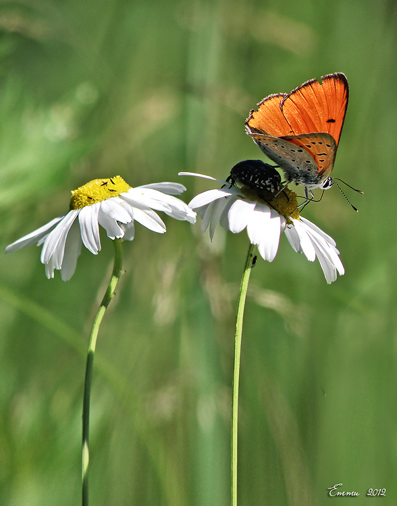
<question>From this vantage point, how far off is the butterfly? In cm, please.</question>
<answer>12.5 cm</answer>
<question>please estimate depth for the small dark insect located at (256, 176)
In cm, please.</question>
<answer>12.0 cm</answer>
<question>Estimate how far from the lens the point at (253, 183) is. In cm, please.</question>
<answer>12.0 cm</answer>
